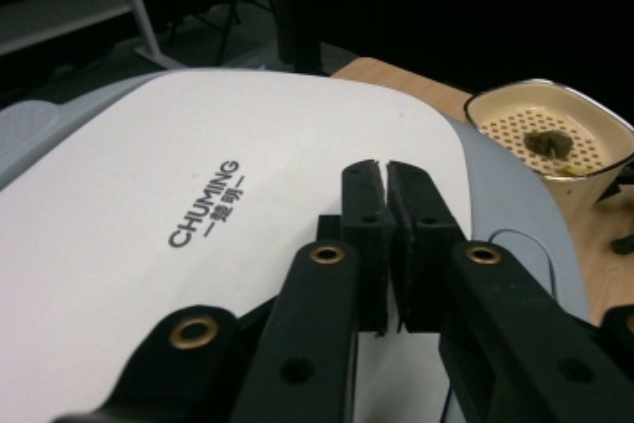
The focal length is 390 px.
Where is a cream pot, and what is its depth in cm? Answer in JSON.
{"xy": [593, 176], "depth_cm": 32.0}
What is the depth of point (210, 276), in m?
0.095
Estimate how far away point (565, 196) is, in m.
0.335
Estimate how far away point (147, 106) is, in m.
0.154
